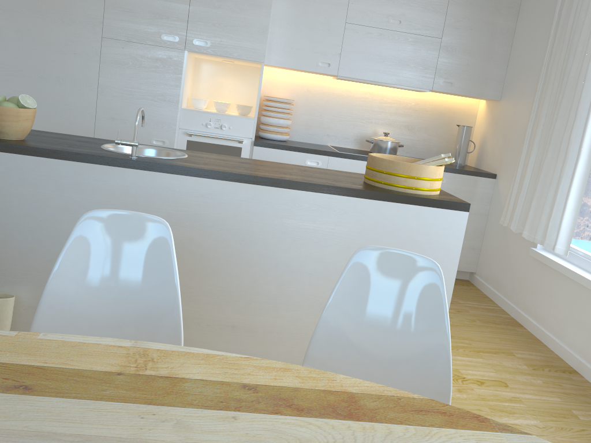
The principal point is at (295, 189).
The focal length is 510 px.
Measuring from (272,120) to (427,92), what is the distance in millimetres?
1323

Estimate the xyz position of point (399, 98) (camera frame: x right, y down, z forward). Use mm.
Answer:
(934, -815, 4606)

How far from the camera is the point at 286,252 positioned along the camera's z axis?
2.28m

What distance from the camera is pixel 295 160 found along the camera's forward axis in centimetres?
403

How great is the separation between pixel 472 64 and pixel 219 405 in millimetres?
3925

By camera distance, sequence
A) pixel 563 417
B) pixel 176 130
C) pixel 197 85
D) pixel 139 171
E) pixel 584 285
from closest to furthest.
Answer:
pixel 139 171, pixel 563 417, pixel 584 285, pixel 176 130, pixel 197 85

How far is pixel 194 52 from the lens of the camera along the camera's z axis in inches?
151

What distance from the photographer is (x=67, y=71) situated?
12.4 ft

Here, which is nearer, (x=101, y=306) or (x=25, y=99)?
(x=101, y=306)

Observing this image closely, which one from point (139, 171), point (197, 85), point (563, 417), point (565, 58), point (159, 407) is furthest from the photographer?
point (197, 85)

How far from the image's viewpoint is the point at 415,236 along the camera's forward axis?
232cm

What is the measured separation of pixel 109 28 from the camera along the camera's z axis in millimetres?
3738

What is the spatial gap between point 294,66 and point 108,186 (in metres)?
2.30

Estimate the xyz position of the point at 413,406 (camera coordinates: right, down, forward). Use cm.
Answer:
(23, 43, 101)

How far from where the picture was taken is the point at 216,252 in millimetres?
2253

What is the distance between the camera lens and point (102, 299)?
1.48m

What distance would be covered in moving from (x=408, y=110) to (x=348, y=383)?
3850 mm

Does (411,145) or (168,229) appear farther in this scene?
(411,145)

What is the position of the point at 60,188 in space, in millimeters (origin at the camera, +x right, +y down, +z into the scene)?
(-987, -4, 2145)

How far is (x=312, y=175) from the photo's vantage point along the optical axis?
8.13ft

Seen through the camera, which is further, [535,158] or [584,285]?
[535,158]

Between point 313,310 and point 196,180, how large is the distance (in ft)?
2.61

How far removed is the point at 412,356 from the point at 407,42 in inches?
126
